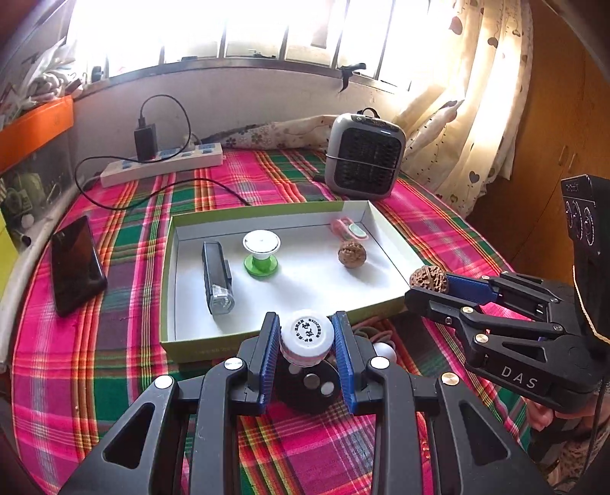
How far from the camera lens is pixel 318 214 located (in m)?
0.283

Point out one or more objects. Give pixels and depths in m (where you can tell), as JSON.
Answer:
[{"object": "green-and-white spool", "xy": [261, 251], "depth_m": 0.203}, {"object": "power strip", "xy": [164, 166], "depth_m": 0.351}, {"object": "green-rimmed white box", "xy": [191, 348], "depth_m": 0.138}, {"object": "white ball", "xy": [385, 352]}, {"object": "grey heater", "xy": [364, 158], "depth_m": 0.324}, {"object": "small white-capped bottle", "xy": [307, 336], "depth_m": 0.110}]

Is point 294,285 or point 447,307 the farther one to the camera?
point 294,285

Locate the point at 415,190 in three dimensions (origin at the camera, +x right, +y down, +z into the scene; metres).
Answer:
(0.246, -0.151, 0.466)

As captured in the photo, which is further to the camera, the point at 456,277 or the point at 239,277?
the point at 239,277

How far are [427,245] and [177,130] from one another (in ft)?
1.814

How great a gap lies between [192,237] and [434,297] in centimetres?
24.1

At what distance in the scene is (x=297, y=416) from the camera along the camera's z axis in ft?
0.452

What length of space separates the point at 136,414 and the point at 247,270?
182mm

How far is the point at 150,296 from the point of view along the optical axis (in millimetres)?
185

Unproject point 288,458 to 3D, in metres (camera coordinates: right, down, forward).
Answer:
(-0.011, 0.132, 0.114)

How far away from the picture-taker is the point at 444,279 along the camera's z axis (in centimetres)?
14.5

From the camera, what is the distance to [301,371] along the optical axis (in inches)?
5.74

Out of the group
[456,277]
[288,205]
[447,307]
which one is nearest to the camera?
[447,307]

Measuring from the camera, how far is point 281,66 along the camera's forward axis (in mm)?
409

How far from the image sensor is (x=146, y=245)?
9.01 inches

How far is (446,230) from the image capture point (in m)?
0.361

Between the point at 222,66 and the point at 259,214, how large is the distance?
40.9cm
